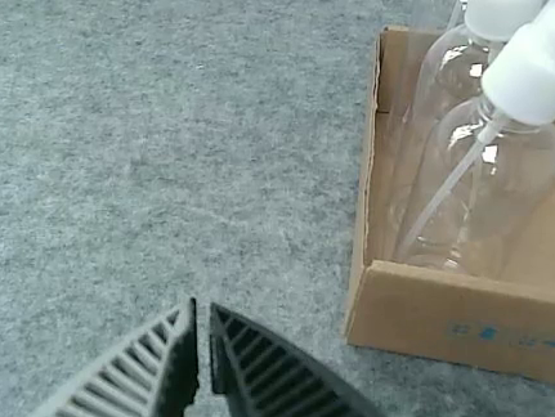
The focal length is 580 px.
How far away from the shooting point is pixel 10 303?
0.267 metres

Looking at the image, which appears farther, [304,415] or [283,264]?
[283,264]

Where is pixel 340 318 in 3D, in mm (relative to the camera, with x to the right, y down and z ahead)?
(29, 51, 266)

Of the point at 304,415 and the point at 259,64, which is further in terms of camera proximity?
the point at 259,64

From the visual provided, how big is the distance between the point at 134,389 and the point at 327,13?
39.7 cm

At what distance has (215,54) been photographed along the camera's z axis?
408 millimetres

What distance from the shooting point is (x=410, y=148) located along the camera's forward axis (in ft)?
0.990

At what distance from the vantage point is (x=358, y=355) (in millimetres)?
253

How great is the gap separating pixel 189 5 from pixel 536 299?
13.76 inches

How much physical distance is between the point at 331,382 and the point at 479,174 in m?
0.145

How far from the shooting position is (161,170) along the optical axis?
0.328 meters

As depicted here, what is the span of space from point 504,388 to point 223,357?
172 mm

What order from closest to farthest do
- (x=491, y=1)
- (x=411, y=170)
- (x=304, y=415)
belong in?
1. (x=304, y=415)
2. (x=491, y=1)
3. (x=411, y=170)

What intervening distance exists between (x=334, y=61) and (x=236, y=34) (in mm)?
77

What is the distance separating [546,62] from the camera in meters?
0.164

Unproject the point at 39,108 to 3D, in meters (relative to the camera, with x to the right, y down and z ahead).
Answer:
(-0.150, -0.063, 0.364)

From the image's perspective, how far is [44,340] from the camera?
255 mm

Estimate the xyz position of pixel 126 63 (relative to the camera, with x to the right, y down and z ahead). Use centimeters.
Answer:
(-10.3, -9.9, 39.8)

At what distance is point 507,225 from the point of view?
24.2 centimetres

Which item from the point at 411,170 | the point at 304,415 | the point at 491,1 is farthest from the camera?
the point at 411,170

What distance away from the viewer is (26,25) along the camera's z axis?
0.430 m

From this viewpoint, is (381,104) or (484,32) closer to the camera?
(484,32)
